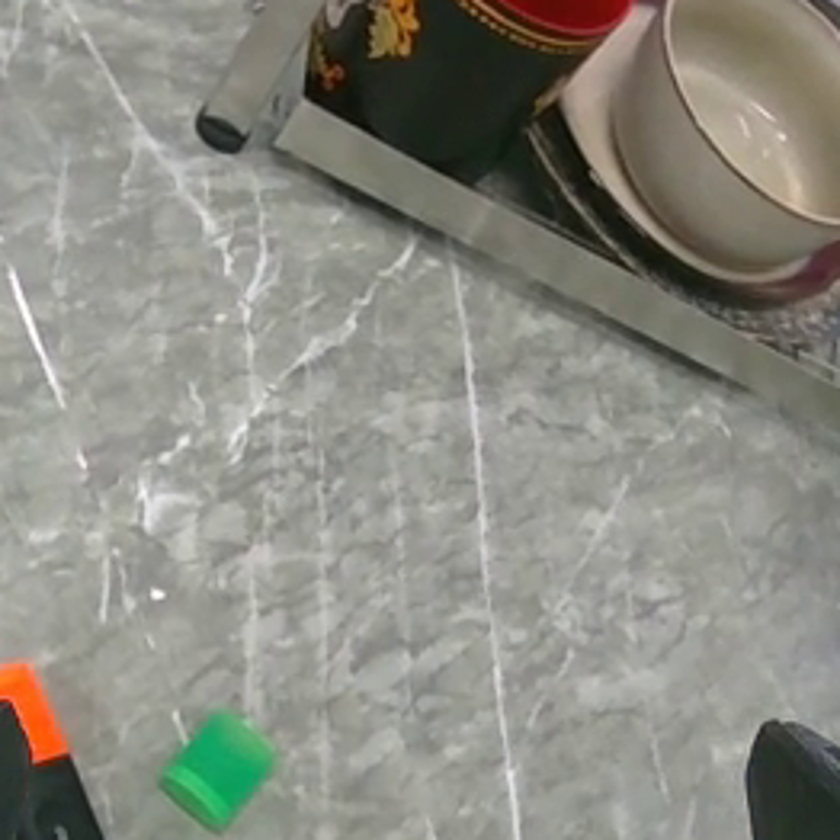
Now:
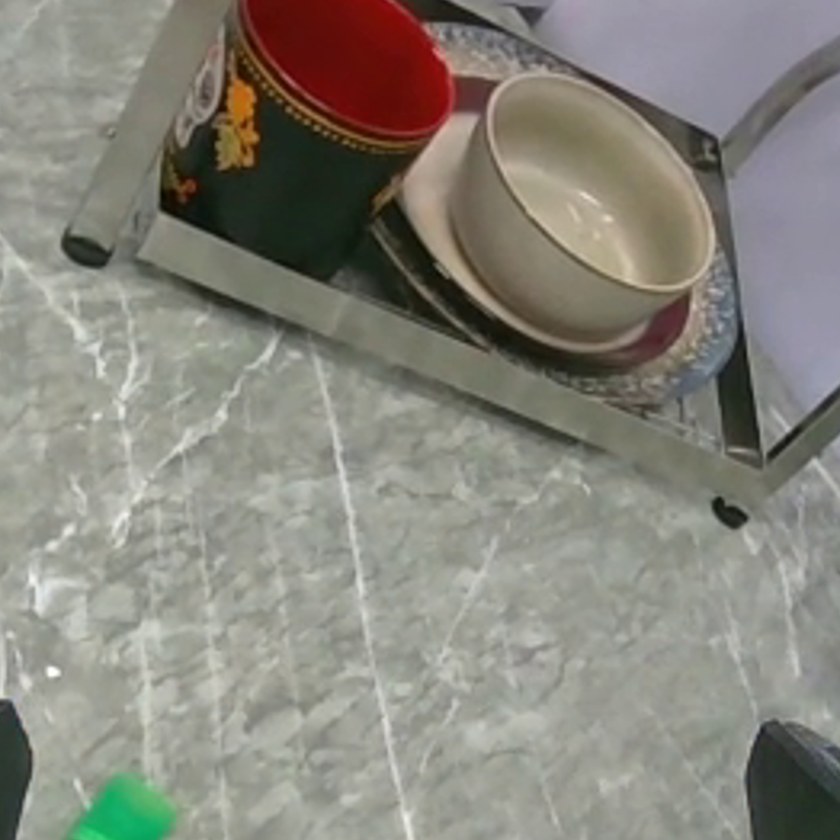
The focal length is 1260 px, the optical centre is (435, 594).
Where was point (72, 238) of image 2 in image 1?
[207, 119]
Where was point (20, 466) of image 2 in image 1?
[138, 368]
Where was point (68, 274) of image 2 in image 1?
[201, 158]
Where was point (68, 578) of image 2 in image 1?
[180, 494]
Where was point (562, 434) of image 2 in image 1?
[705, 368]
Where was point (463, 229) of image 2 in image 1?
[624, 136]
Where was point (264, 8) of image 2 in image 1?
out of view
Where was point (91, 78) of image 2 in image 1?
out of view
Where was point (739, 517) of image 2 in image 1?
out of view
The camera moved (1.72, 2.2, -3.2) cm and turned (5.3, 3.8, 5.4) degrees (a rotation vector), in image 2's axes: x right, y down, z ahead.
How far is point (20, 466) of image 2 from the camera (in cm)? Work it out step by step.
In image 1: (138, 368)
Lens distortion: small
Without the rotation = (138, 368) rotated by (-5.3, -3.8, -5.4) degrees = (37, 516)
Disparity in y = 516 − 466 = 50 px
Pixels from centre = 516 − 594 = -78 px
Depth = (focal length × move down − pixels from centre × move ahead) / disparity = (1260 × 2.2 − (-78) × (-3.2)) / 50 = (2772 − 249.6) / 50 = 2522.4 / 50 = 50.4 cm
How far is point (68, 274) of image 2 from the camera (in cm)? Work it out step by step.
In image 1: (201, 158)
Lens distortion: small
Without the rotation = (201, 158) rotated by (-5.3, -3.8, -5.4) degrees = (86, 306)
Disparity in y = 306 − 274 = 32 px
Pixels from centre = 306 − 594 = -288 px
Depth = (focal length × move down − pixels from centre × move ahead) / disparity = (1260 × 2.2 − (-288) × (-3.2)) / 32 = (2772 − 921.6) / 32 = 1850.4 / 32 = 57.8 cm
